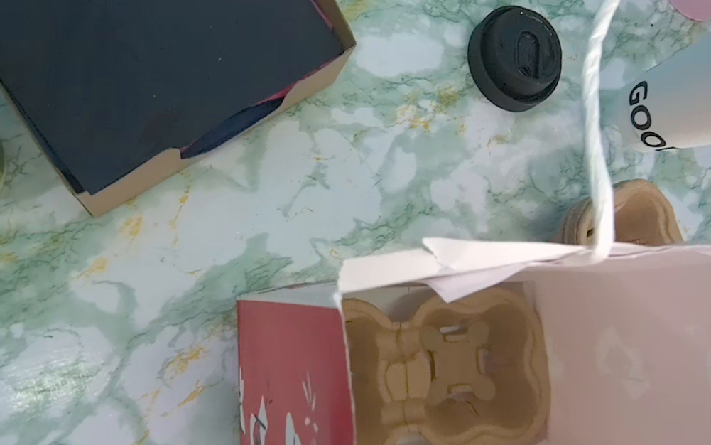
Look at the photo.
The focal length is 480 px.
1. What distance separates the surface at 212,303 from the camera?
33.6 centimeters from the camera.
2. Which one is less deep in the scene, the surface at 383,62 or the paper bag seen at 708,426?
Closer: the paper bag seen at 708,426
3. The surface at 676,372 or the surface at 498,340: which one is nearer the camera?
The surface at 676,372 is the nearer one.
